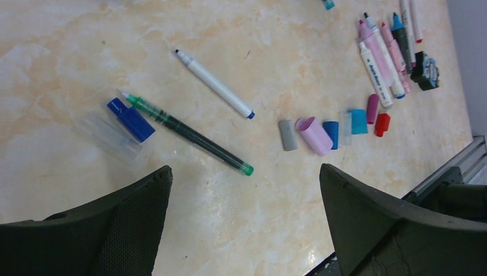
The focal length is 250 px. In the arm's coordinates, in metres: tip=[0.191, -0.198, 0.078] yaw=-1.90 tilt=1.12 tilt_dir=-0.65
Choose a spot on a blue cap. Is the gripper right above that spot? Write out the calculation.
Blue cap: at (131, 118)
Spot straight below the gripper: (203, 172)
Gap right in the picture ≈ -0.059 m
Gap up in the picture ≈ 0.035 m
Picture right, in the arm's axes = (cos(yaw), sin(yaw)) = (cos(-1.90), sin(-1.90)) = (-0.323, -0.946)
Picture up, in the arm's axes = (-sin(yaw), cos(yaw)) = (0.946, -0.323)
Move = gap right × picture right + gap up × picture up = -0.059 × (-0.323, -0.946) + 0.035 × (0.946, -0.323) = (0.052, 0.045) m
Goal = tip + move = (0.191, -0.198) + (0.052, 0.045) = (0.243, -0.153) m
Length of the move = √(0.052² + 0.045²) = 0.069 m
Lined up (within 0.02 m)? 0.069 ≥ 0.02, so no
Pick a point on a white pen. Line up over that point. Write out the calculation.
White pen: at (193, 65)
Spot straight below the gripper: (203, 172)
Gap right in the picture ≈ -0.015 m
Gap up in the picture ≈ 0.086 m
Picture right, in the arm's axes = (cos(yaw), sin(yaw)) = (cos(-1.90), sin(-1.90)) = (-0.323, -0.946)
Picture up, in the arm's axes = (-sin(yaw), cos(yaw)) = (0.946, -0.323)
Move = gap right × picture right + gap up × picture up = -0.015 × (-0.323, -0.946) + 0.086 × (0.946, -0.323) = (0.086, -0.014) m
Goal = tip + move = (0.191, -0.198) + (0.086, -0.014) = (0.277, -0.212) m
Length of the move = √(0.086² + (-0.014)²) = 0.087 m
Lined up already (within 0.02 m)? 0.087 ≥ 0.02, so no
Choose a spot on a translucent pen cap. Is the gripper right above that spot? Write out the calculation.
Translucent pen cap: at (110, 139)
Spot straight below the gripper: (203, 172)
Gap right in the picture ≈ -0.069 m
Gap up in the picture ≈ 0.021 m
Picture right, in the arm's axes = (cos(yaw), sin(yaw)) = (cos(-1.90), sin(-1.90)) = (-0.323, -0.946)
Picture up, in the arm's axes = (-sin(yaw), cos(yaw)) = (0.946, -0.323)
Move = gap right × picture right + gap up × picture up = -0.069 × (-0.323, -0.946) + 0.021 × (0.946, -0.323) = (0.042, 0.058) m
Goal = tip + move = (0.191, -0.198) + (0.042, 0.058) = (0.233, -0.140) m
Length of the move = √(0.042² + 0.058²) = 0.072 m
Lined up (within 0.02 m)? 0.072 ≥ 0.02, so no
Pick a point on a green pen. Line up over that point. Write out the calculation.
Green pen: at (163, 118)
Spot straight below the gripper: (203, 172)
Gap right in the picture ≈ -0.037 m
Gap up in the picture ≈ 0.038 m
Picture right, in the arm's axes = (cos(yaw), sin(yaw)) = (cos(-1.90), sin(-1.90)) = (-0.323, -0.946)
Picture up, in the arm's axes = (-sin(yaw), cos(yaw)) = (0.946, -0.323)
Move = gap right × picture right + gap up × picture up = -0.037 × (-0.323, -0.946) + 0.038 × (0.946, -0.323) = (0.048, 0.023) m
Goal = tip + move = (0.191, -0.198) + (0.048, 0.023) = (0.239, -0.175) m
Length of the move = √(0.048² + 0.023²) = 0.053 m
Lined up already (within 0.02 m)? 0.053 ≥ 0.02, so no
